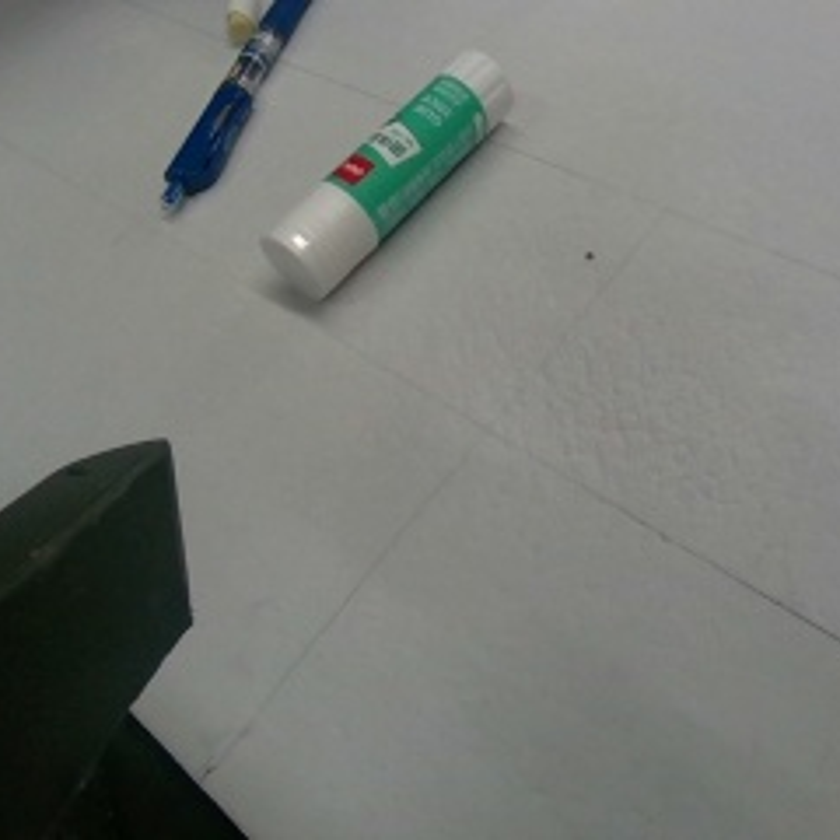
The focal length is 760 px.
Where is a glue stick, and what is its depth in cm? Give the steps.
Position in the image: (390, 148)
Edge pixels: (283, 279), (498, 64)
Size in the image = sqrt((498 - 283)^2 + (279 - 64)^2) = 304 px
Real size: about 10.0 cm
Depth = focal length * real size / size in the image = 760 * 10.0 / 304 = 25.0 cm
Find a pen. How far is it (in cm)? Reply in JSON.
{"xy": [225, 103], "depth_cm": 28.4}
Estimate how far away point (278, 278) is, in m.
0.248
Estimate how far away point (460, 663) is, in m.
0.177
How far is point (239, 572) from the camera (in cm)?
19.8
